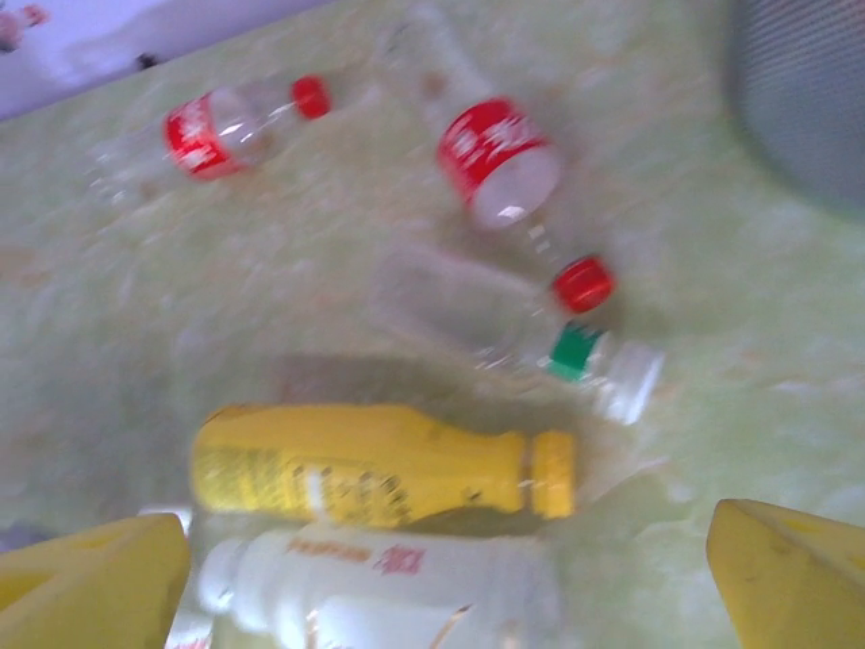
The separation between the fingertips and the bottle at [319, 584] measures 20.0 centimeters.
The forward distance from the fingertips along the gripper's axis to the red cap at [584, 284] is 18.8 centimeters.
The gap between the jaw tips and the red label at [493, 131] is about 25.0 centimeters.
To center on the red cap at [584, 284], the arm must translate right.
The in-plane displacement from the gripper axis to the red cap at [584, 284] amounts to 7.5 centimeters to the right and 2.3 centimeters down.
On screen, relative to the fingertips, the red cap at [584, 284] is higher.
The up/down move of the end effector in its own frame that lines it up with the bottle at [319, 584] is 15.4 centimeters down.
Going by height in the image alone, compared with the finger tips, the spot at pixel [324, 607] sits lower.
